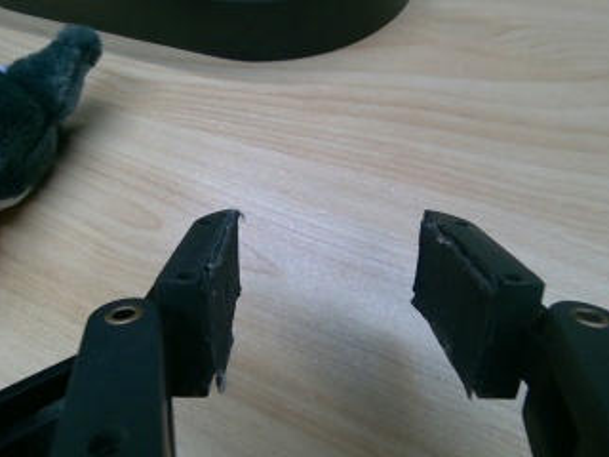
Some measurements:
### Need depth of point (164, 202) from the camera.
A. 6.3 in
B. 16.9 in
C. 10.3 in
A.

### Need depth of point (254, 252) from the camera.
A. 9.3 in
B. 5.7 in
B.

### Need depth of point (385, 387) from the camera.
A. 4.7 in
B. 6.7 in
A.

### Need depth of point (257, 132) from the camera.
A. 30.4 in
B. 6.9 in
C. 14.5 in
B.

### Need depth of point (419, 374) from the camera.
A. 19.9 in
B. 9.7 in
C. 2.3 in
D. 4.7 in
D.

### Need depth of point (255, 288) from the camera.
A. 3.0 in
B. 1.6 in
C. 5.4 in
C.

